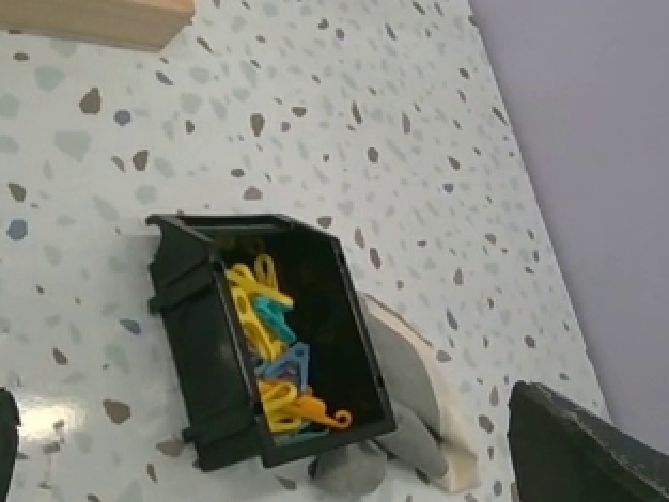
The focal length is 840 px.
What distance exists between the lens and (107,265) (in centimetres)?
54.7

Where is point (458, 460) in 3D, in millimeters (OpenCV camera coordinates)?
(103, 175, 694)

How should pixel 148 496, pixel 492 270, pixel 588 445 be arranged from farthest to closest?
pixel 492 270 → pixel 148 496 → pixel 588 445

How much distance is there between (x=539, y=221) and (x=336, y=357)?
1.529 ft

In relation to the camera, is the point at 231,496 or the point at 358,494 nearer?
the point at 231,496

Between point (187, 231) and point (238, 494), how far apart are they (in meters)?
0.18

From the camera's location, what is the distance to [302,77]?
76.9cm

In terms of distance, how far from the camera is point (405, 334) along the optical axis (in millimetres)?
699

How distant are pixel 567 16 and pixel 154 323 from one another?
663 mm

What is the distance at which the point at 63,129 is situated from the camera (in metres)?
0.56

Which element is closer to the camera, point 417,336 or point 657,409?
point 417,336

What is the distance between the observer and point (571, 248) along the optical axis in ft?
3.18

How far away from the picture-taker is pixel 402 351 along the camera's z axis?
25.41 inches

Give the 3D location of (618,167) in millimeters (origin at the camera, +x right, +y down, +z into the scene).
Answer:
(315, -92, 933)

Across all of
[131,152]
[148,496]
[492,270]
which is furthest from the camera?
[492,270]

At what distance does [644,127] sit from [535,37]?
0.601 feet

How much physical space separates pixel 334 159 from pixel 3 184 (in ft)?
1.05

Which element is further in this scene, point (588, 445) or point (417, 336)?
point (417, 336)

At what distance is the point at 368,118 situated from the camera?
817 mm

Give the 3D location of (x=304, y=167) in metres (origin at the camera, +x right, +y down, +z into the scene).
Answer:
(-0.026, -0.072, 0.723)

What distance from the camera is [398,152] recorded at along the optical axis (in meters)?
0.83

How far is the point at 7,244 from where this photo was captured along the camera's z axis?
1.652 ft

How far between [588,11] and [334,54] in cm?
33.7
